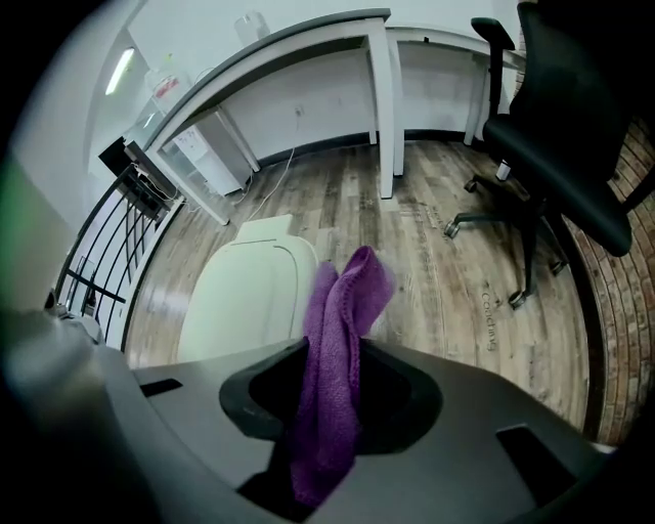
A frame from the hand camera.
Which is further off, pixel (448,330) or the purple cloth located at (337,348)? Pixel (448,330) is more distant.
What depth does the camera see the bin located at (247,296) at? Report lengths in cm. Roughly 16 centimeters.
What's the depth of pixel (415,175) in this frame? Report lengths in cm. About 77 centimeters from the camera.
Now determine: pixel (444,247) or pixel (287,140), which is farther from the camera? That would be pixel (287,140).
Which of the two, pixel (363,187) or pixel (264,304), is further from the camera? That would be pixel (363,187).
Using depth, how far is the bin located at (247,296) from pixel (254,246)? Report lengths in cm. Best guess: 7 centimeters.
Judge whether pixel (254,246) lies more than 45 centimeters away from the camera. No
